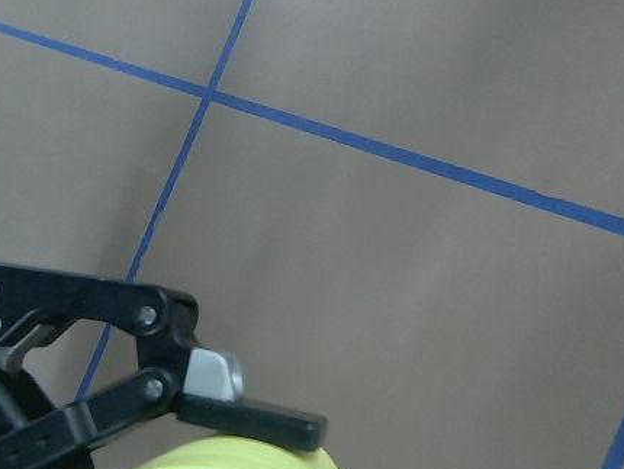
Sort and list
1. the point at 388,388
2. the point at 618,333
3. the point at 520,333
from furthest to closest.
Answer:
the point at 388,388 → the point at 520,333 → the point at 618,333

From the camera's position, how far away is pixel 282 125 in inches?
21.51

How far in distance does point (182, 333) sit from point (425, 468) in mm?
269

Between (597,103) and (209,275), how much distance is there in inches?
12.44

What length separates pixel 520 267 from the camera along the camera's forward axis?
42.9cm

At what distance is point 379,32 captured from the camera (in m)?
0.518

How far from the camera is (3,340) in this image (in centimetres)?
23.3

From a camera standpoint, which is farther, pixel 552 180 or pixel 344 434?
pixel 344 434

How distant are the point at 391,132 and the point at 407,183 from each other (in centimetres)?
4.3

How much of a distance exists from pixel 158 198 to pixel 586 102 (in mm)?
359

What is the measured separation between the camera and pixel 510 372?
0.419m

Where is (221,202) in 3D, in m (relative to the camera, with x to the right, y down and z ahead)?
(-0.076, -0.027, 0.562)

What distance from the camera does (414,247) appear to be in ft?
1.535

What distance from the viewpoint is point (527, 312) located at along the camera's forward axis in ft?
1.381

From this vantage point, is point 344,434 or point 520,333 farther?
point 344,434

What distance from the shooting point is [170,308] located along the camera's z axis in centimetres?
22.1

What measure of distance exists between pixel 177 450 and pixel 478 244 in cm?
30.4

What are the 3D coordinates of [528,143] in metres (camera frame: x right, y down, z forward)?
(0.143, -0.060, 0.443)

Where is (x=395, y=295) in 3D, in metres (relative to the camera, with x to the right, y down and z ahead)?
(0.058, 0.043, 0.467)

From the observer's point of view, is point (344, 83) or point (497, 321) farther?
point (344, 83)

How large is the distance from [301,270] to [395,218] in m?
0.084

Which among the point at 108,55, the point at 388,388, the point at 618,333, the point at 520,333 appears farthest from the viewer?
the point at 108,55

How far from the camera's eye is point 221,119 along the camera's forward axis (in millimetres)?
580
